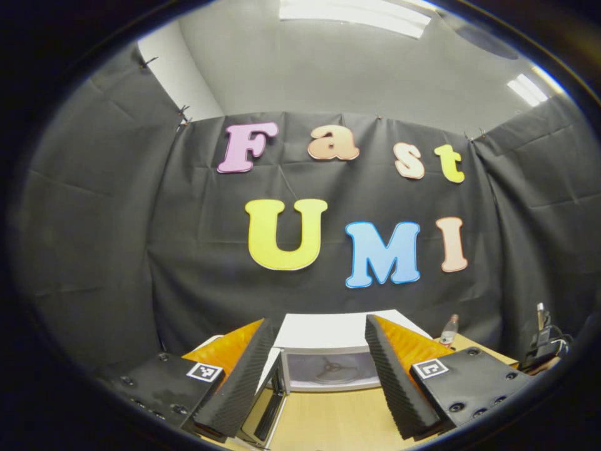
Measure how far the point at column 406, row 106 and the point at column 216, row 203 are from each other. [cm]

233.2 centimeters

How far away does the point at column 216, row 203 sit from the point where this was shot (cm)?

84.7 centimeters.

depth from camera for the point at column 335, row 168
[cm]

88.6 centimeters.

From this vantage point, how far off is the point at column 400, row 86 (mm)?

About 1447 millimeters.

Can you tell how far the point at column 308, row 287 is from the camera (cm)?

Maybe 77.0 centimeters.

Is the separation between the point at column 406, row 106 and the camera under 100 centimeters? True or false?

False

